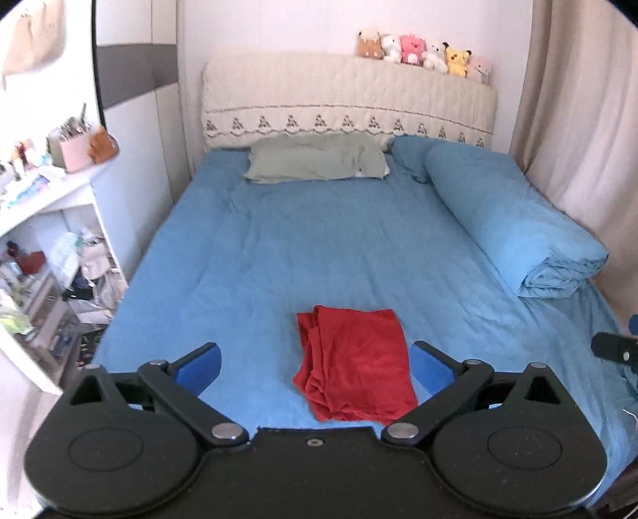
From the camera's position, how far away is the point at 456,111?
1.474 m

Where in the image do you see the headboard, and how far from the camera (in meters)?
(347, 100), 1.393 meters

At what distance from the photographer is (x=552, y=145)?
1.016 m

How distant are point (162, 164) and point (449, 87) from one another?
5.446 ft

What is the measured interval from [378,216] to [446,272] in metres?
0.359

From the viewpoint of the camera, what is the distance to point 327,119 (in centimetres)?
145.0

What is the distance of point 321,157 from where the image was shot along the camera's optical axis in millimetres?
1295

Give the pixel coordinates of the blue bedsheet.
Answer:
(319, 248)

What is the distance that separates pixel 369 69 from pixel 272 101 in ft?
1.832

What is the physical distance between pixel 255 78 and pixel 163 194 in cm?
77.0

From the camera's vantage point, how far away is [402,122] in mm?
1495

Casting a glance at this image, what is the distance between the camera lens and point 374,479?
1.84 inches

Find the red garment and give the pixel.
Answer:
[357,365]

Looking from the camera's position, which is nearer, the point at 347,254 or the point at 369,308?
the point at 369,308

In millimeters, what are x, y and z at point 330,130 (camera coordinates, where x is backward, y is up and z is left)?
(-1486, 805, -59)

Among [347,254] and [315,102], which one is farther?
[315,102]

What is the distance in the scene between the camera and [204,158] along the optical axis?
1.397m

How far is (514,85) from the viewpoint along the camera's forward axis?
3.975 feet

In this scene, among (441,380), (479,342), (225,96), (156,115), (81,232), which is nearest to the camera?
(441,380)

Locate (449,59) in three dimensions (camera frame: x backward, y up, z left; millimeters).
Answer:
(-1327, 1346, -803)
